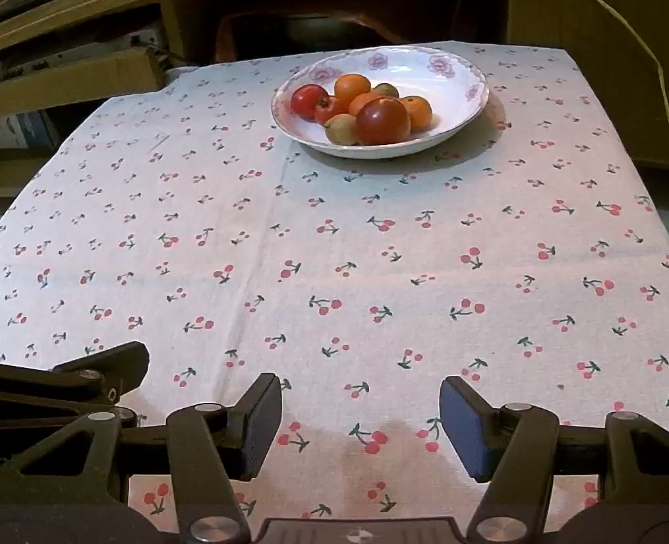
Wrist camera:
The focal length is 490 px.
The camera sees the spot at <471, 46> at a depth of 48.6 cm.
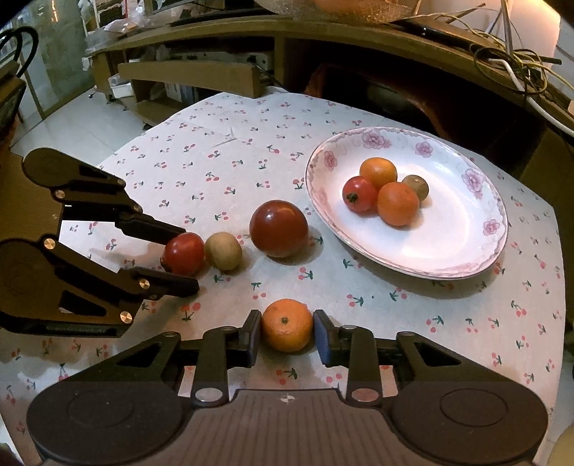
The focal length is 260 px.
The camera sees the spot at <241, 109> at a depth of 35.7 cm.
